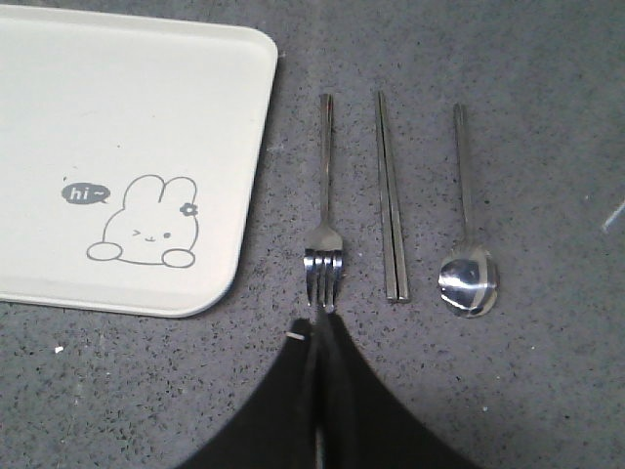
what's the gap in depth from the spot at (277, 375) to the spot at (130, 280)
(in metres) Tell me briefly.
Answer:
About 0.210 m.
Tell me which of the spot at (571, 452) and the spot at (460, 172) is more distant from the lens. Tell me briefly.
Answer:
Farther: the spot at (460, 172)
